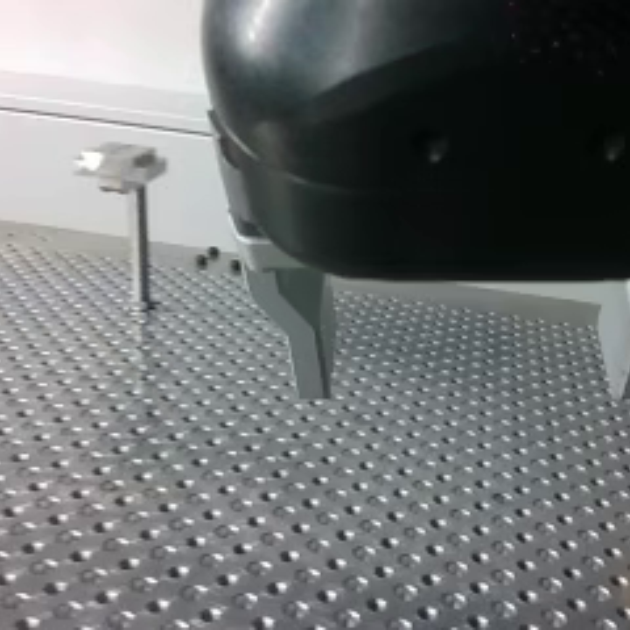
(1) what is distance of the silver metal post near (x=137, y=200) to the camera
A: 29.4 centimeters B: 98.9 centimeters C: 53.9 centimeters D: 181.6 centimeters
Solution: C
